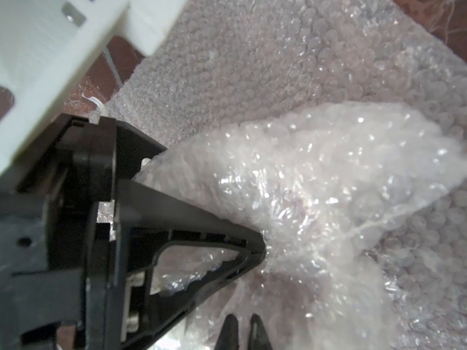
Q1. Please check if the fingers are aligned to the bubble wrap near <256, 56> within 50 mm. (yes/no)
A1. No.

Q2. Is the bubble wrap near <256, 56> still farther away than 300 mm along the line the tool tip is pointing? (yes/no)
A2. No.

